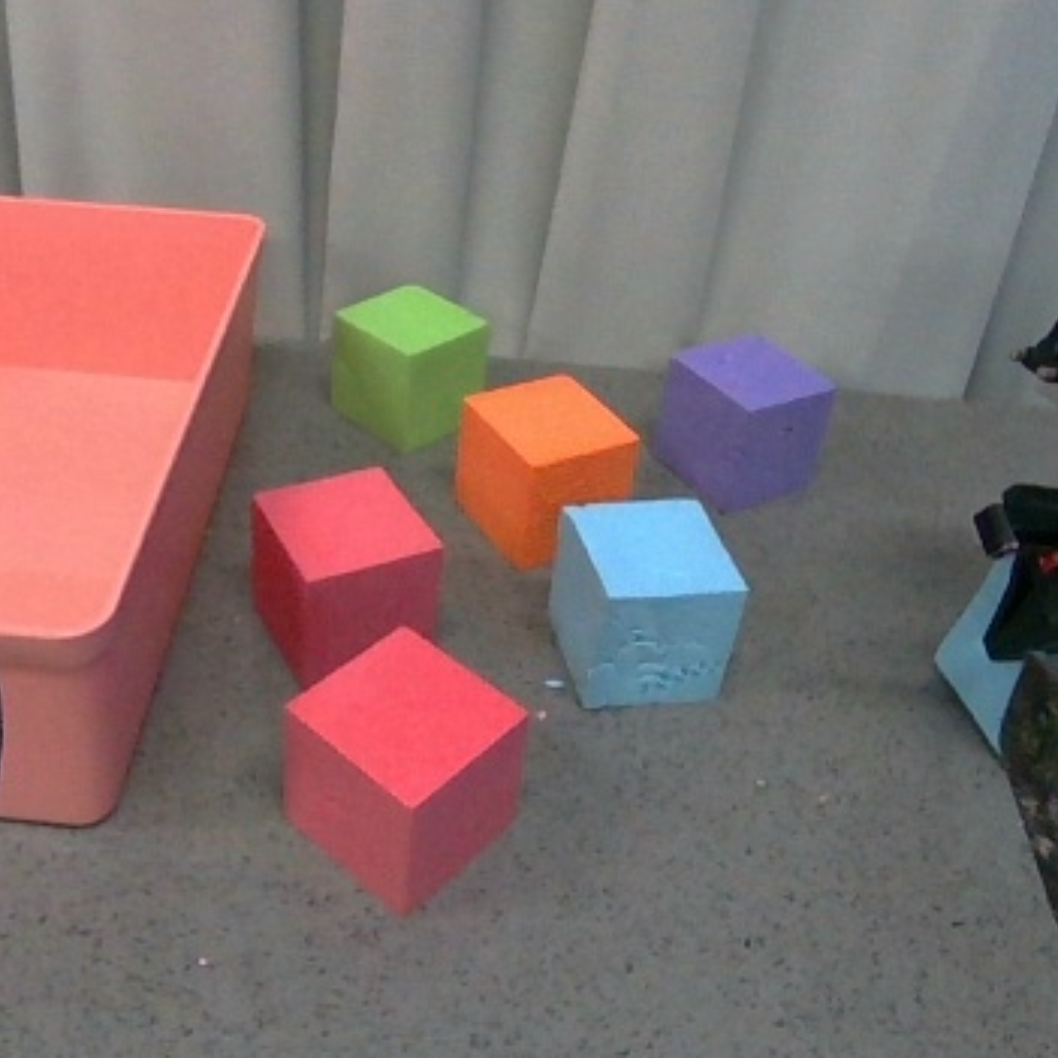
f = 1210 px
Q1. With y growing downward, would a filter keeping objects whose y is greater than the y of the purple cube at (749,411) keep the blue block at (646,589)?
A1. yes

Q2. If the purple cube at (749,411) were pushed directly toward the centre of the photo, which way would it move in the image, left or right?
A2. left

